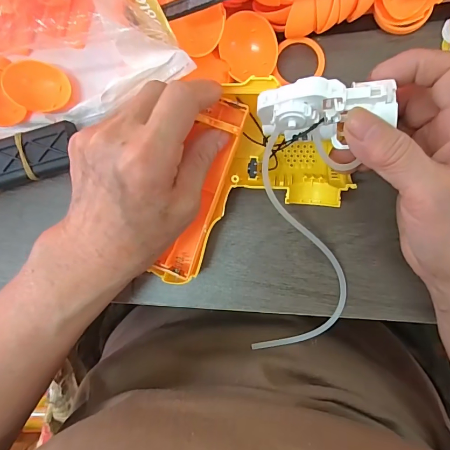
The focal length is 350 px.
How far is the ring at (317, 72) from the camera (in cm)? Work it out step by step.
Edges: (275, 67), (325, 67)
Actual span ≈ 3.3 cm
Span in pixels = 325 − 275 = 50 px
Depth = focal length × actual span / span in pixels = 350 × 3.3 / 50 = 23.1 cm
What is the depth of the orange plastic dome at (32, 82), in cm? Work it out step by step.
Edges: (2, 86), (71, 86)
Actual span ≈ 4.8 cm
Span in pixels = 71 − 2 = 69 px
Depth = focal length × actual span / span in pixels = 350 × 4.8 / 69 = 24.3 cm
